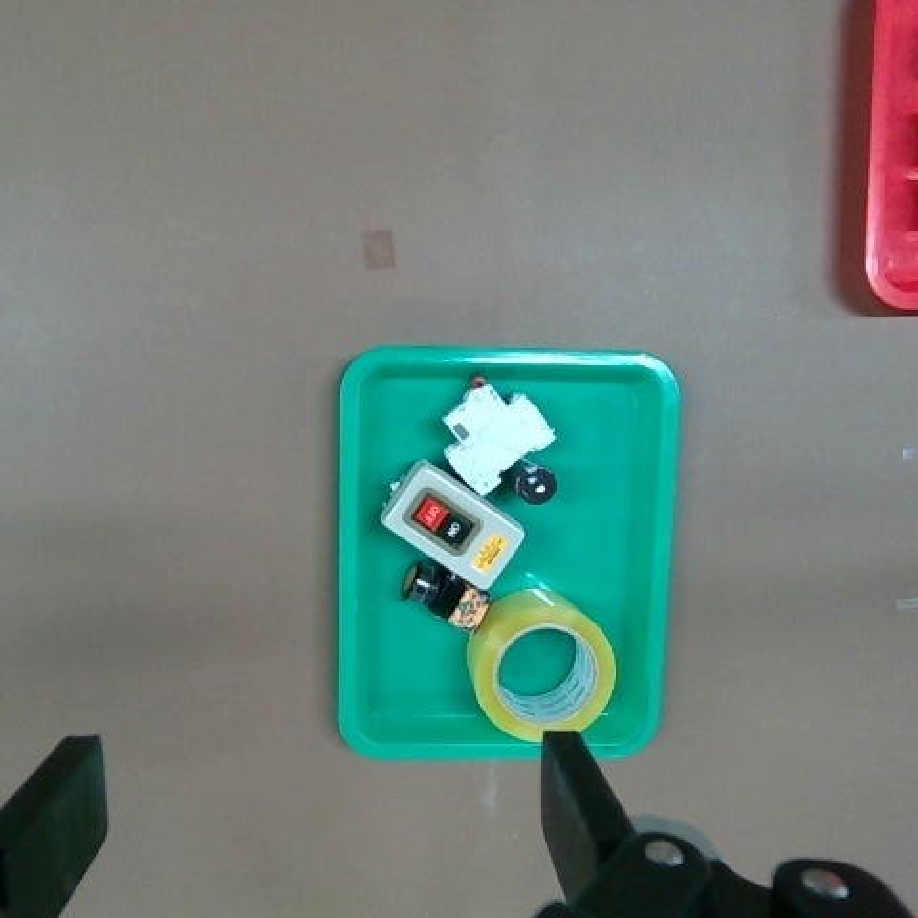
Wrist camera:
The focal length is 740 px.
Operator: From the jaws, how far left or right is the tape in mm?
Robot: Something like 127 millimeters to the right.
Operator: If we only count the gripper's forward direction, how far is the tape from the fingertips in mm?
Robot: It's 409 millimeters.
